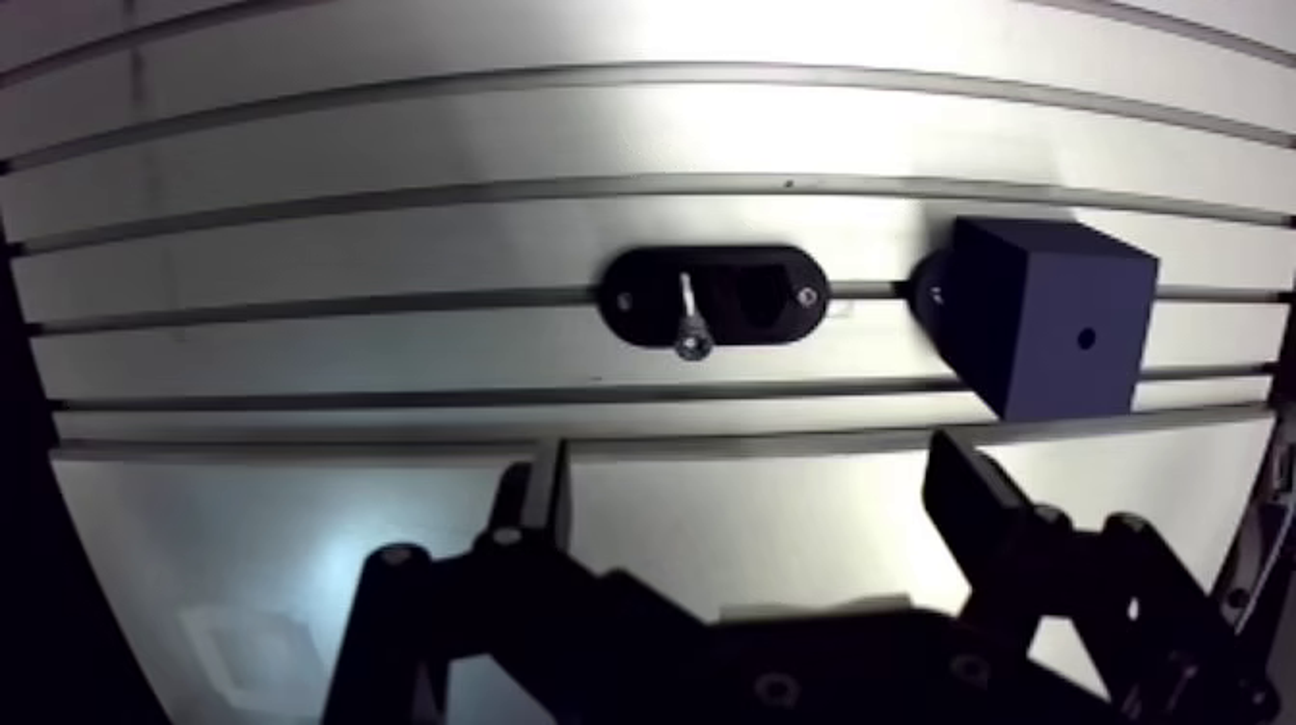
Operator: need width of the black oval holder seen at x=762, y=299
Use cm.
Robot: About 4.4 centimeters across.
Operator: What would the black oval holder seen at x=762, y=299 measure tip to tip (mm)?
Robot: My estimate is 106 millimeters.
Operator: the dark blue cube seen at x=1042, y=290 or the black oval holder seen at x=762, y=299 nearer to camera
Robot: The dark blue cube is nearer the lens.
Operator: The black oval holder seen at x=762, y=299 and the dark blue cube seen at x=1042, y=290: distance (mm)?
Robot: approx 122 millimeters
